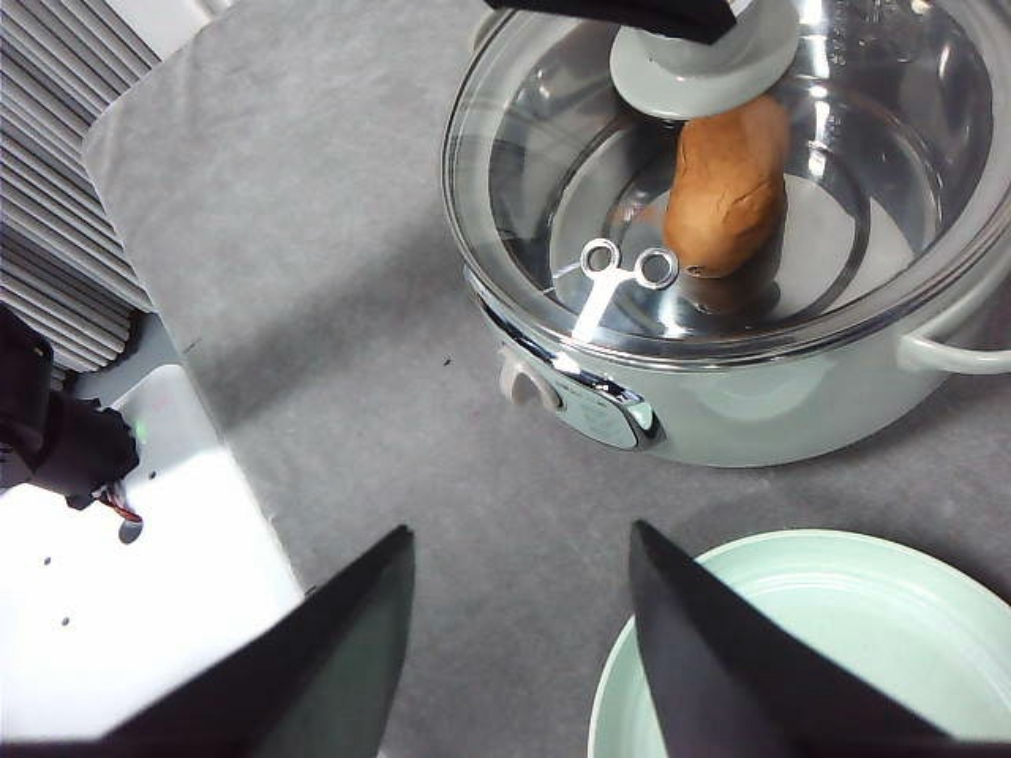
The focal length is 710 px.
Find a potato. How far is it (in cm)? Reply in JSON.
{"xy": [729, 193], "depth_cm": 32.2}
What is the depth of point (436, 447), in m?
0.434
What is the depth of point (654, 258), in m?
0.262
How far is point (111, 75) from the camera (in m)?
1.317
